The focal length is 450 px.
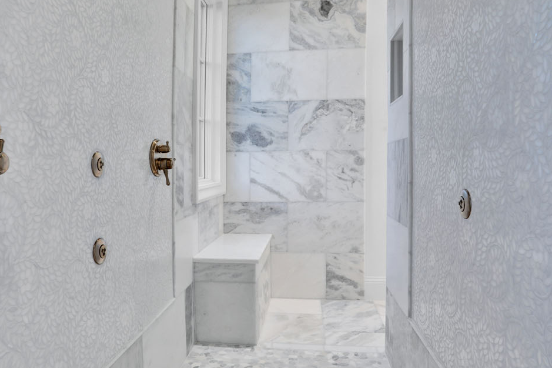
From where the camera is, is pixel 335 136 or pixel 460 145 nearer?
pixel 460 145

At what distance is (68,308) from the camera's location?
1023 millimetres

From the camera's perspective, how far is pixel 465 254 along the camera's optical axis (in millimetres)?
1116

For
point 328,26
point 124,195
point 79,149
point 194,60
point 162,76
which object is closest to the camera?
point 79,149

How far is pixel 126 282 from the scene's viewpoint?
1.37 metres

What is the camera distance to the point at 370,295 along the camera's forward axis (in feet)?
10.4

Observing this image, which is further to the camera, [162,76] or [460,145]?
[162,76]

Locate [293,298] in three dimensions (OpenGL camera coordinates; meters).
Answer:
(0.11, -0.80, -3.21)

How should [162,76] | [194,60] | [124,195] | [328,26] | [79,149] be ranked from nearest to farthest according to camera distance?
[79,149] → [124,195] → [162,76] → [194,60] → [328,26]

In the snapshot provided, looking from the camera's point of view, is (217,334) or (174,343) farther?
(217,334)

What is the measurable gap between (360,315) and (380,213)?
0.71m

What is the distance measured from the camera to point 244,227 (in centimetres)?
321

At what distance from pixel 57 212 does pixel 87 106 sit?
29 centimetres

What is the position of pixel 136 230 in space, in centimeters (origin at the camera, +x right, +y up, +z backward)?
(-46, -15, -145)

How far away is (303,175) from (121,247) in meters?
1.99

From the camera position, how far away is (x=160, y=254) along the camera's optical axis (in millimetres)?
1710

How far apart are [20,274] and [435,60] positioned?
120 cm

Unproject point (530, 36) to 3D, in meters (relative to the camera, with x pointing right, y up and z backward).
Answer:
(0.43, 0.25, -0.79)

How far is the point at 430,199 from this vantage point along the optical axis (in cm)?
143

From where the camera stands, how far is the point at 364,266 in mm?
3186

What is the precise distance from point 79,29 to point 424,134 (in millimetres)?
1064

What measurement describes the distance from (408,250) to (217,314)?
43.3 inches

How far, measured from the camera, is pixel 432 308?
140 cm
